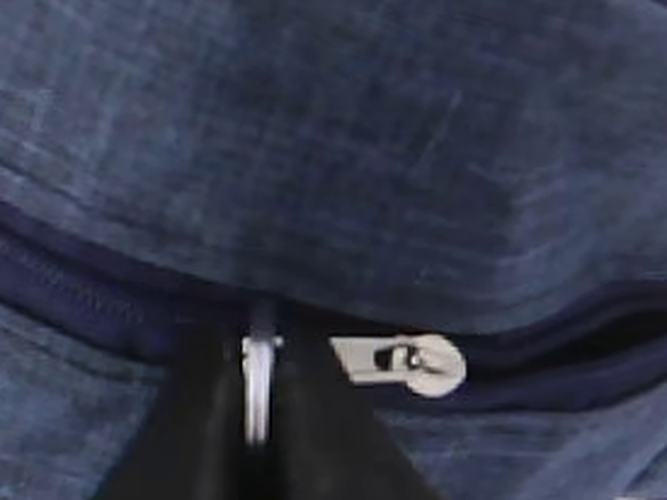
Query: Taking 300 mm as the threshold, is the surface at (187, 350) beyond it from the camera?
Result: No.
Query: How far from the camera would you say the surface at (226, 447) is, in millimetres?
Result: 95 mm.
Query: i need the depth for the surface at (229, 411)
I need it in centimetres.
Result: 9.9 cm.
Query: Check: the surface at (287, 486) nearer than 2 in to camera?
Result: No.
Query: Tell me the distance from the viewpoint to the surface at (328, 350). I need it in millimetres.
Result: 111 mm.
